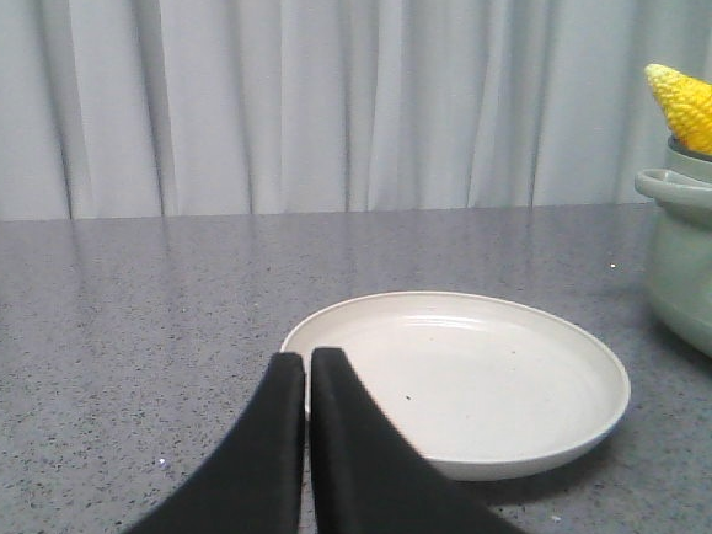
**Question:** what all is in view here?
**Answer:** a white plate, a pale green pot with a bumpy yellow thing in it, a dark speckled surface, a light curtain behind, and the dark gripper in front.

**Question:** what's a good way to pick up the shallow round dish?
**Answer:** grip it by the rim and keep it level as you lift.

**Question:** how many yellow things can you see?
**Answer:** just one

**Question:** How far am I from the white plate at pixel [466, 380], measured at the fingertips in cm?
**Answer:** About 27.8 cm.

